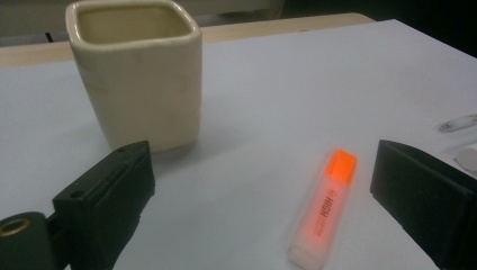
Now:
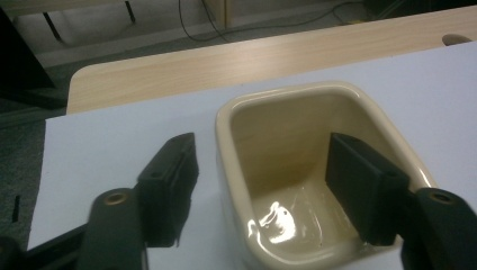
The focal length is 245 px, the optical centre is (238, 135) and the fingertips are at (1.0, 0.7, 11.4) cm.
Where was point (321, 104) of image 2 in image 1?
[156, 17]
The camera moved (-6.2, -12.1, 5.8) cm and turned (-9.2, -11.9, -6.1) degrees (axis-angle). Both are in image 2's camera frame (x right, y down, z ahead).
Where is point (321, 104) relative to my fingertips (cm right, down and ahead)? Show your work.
Match in image 1: (156, 17)
Lens distortion: small
Without the rotation = (156, 17) rotated by (9.2, 11.9, 6.1) degrees = (220, -35)
Parallax in y = -35 - 104 = -139 px
Pixels from centre = -35 - 135 = -170 px
Depth = (focal length × move down - pixels from centre × move ahead) / parallax = (245 × (-12.1) - (-170) × 5.8) / (-139) = (-2964.5 - (-986)) / (-139) = -1978.5 / (-139) = 14.2 cm
Right of the camera = (x - centre x) × depth / focal length = (321 - 238) × 14.2 / 245 = 4.8 cm
Down from the camera = (y - centre y) × depth / focal length = (104 - 135) × 14.2 / 245 = -1.8 cm
From the fingertips = (right, down, depth) - fingertips = (4.8, -1.8, 14.2) - (1.0, 0.7, 11.4) = (3.8, -2.5, 2.8) cm
Between the fingers? no
